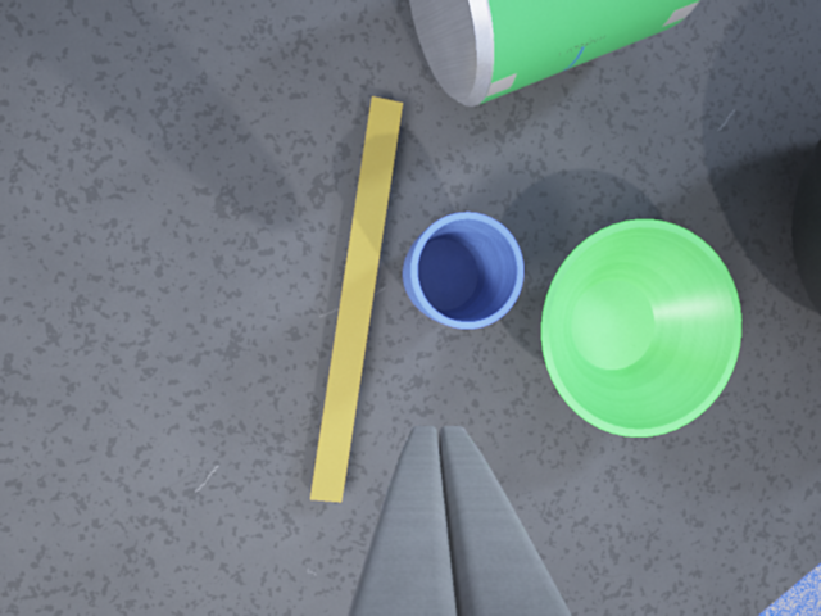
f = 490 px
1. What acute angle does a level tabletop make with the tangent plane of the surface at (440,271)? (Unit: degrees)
0
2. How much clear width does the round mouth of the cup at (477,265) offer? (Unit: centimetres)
4.1
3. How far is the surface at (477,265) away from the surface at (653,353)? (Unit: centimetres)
10.5
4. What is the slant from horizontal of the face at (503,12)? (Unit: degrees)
30
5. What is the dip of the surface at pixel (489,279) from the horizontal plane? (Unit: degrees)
84
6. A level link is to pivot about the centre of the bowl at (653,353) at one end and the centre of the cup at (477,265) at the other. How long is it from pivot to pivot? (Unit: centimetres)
9.4
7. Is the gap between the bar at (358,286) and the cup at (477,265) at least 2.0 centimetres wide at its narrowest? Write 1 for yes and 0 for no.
0
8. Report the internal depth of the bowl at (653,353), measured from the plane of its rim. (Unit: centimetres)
2.6
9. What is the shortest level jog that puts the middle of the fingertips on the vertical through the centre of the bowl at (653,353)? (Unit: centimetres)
11.5
